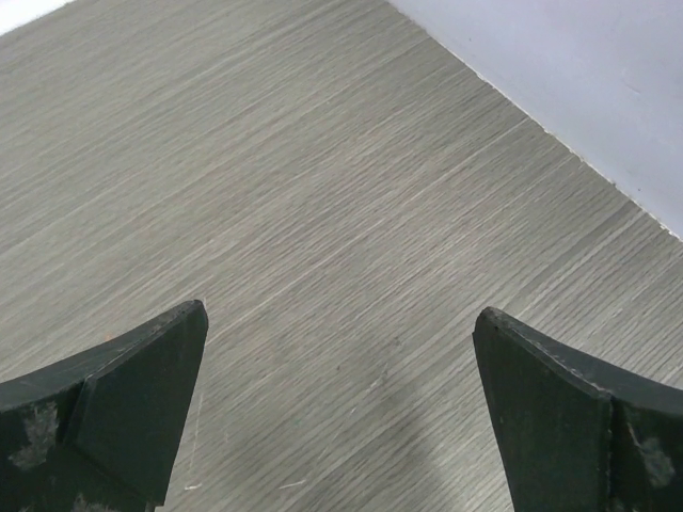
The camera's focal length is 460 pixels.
Where along the depth axis is the spot at pixel <440, 438>, counting from the camera?
8.4 in
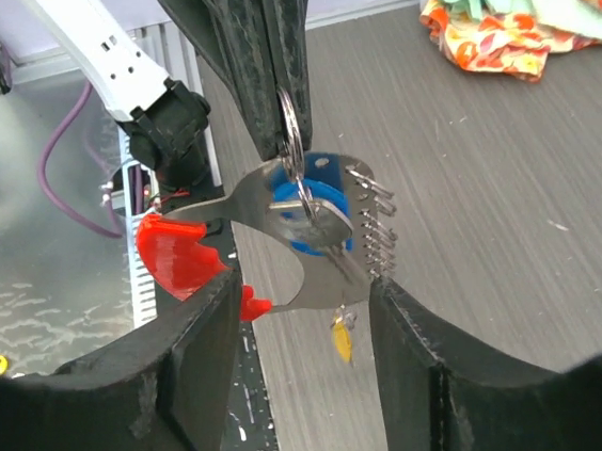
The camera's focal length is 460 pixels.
Where along the depth axis is the spot at pixel <270, 113>, counting from the camera?
4.7 in
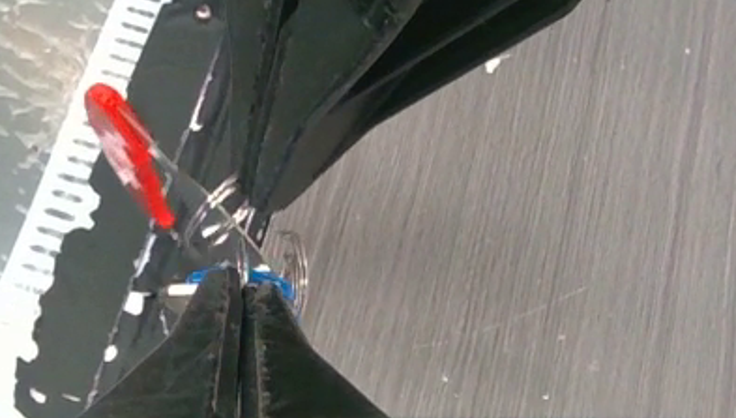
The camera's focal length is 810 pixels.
Where along the depth axis is the spot at pixel <456, 212>, counting from the camera?
18.7 in
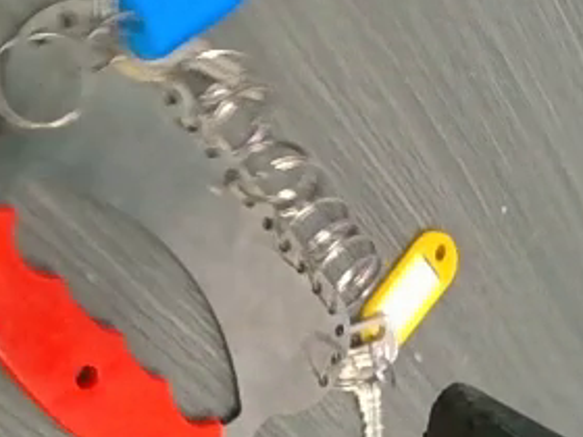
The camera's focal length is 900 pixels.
Where along the depth axis is the spot at pixel <548, 202>, counting from the camera?
14.2 in
